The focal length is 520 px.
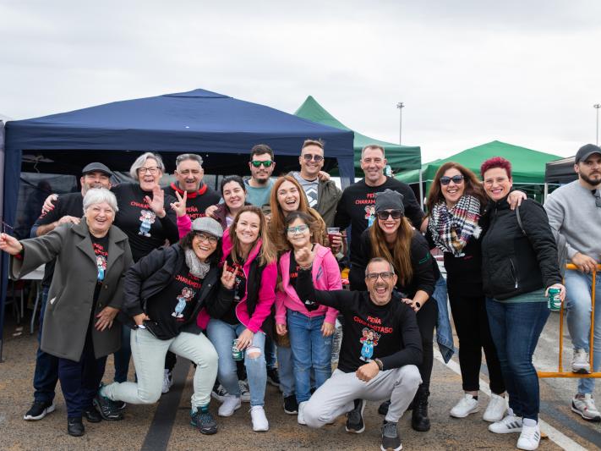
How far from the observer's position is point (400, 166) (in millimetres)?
10026

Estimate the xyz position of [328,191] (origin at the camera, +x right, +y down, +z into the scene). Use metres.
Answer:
(0.23, -0.28, 4.37)

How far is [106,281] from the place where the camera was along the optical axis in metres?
3.50

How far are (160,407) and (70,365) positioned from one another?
87cm

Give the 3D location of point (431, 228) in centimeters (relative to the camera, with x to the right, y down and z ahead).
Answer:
(94, 2, 376)

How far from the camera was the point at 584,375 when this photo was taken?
3.59 m

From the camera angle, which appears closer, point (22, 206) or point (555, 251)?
point (555, 251)

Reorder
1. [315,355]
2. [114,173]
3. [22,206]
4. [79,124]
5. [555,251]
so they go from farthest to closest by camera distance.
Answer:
[114,173], [22,206], [79,124], [315,355], [555,251]

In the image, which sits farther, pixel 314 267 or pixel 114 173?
pixel 114 173

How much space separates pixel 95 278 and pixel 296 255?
1308 millimetres

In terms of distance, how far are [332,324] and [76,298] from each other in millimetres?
1675

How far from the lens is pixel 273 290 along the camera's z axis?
3.64 metres

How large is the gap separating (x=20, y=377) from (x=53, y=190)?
464 centimetres

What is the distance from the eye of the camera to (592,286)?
3.68 m

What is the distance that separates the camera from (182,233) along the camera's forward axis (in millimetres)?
4090

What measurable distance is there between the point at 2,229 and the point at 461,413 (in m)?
4.65

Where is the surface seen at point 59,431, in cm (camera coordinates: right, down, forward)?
(-157, 134, 344)

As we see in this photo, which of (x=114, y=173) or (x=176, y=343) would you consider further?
(x=114, y=173)

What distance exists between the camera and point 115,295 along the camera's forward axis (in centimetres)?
355

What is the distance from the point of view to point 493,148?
50.1ft

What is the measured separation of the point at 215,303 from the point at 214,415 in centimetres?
85

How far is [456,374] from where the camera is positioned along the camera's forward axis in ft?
16.0

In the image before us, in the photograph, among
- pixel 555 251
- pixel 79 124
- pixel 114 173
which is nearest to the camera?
pixel 555 251
